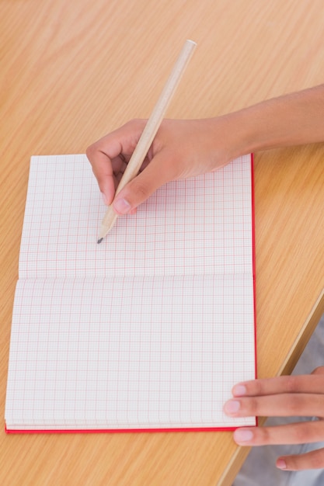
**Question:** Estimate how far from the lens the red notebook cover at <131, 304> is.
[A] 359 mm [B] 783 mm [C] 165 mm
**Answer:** B

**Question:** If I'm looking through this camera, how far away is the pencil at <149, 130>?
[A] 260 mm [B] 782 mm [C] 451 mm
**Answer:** B

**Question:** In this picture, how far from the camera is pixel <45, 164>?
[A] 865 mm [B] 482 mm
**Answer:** A

